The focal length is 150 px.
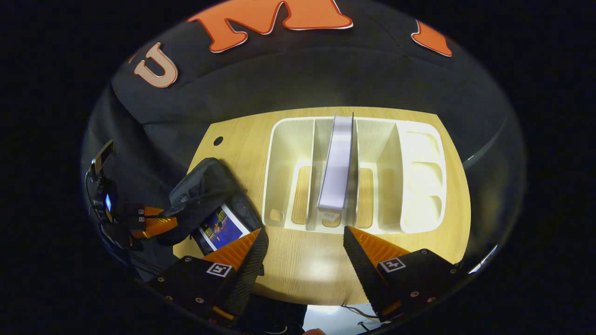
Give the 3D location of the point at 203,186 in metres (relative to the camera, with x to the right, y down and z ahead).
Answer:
(-0.300, 0.052, 0.396)

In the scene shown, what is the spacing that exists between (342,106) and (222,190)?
0.525 m

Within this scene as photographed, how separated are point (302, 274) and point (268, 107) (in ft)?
2.096

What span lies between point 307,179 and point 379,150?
212mm

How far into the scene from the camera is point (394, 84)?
0.303m

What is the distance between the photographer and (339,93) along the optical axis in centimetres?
41.0

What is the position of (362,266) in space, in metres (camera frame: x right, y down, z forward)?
(0.045, 0.077, 0.079)

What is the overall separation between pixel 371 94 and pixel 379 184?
324 mm

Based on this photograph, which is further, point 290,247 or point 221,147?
point 221,147

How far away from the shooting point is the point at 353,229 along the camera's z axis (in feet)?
0.428

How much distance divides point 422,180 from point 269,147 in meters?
0.304

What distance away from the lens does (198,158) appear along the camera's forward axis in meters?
0.582

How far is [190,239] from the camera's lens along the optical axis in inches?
15.82

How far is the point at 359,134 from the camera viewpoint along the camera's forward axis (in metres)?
0.287

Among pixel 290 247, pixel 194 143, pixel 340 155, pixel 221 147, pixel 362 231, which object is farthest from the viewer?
pixel 194 143

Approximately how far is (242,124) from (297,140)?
39.3cm

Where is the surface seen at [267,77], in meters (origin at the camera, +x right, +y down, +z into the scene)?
(-0.095, -0.323, 0.360)

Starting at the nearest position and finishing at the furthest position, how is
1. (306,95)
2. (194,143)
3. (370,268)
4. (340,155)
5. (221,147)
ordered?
1. (370,268)
2. (340,155)
3. (306,95)
4. (221,147)
5. (194,143)

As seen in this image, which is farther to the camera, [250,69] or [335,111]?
[335,111]

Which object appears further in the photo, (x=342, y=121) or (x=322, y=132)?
(x=322, y=132)

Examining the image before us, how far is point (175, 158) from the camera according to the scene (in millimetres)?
654

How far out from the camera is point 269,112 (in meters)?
0.592

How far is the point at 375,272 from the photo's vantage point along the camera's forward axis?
61 mm
